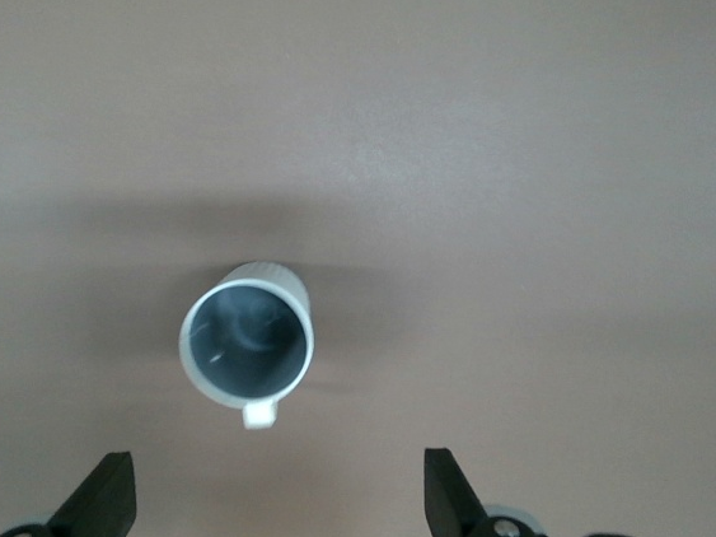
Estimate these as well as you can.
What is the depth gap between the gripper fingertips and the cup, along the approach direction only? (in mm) 237 mm
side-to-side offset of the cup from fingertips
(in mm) Left: 41 mm
